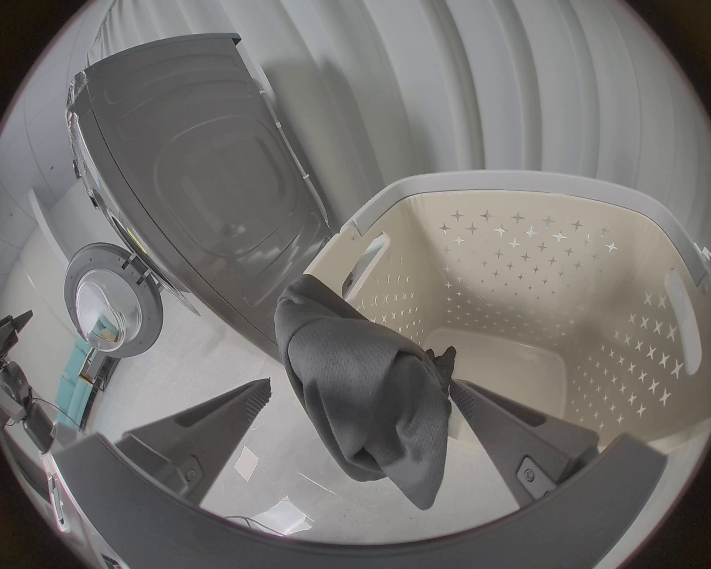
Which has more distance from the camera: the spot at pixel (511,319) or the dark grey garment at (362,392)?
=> The spot at pixel (511,319).
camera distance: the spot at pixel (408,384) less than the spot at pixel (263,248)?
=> Yes.
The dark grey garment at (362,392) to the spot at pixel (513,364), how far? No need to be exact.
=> ~41 centimeters.
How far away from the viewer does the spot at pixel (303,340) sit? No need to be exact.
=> ~10 centimeters.
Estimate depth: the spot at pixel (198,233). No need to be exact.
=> ~25 centimeters.
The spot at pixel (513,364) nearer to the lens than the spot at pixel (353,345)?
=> No.
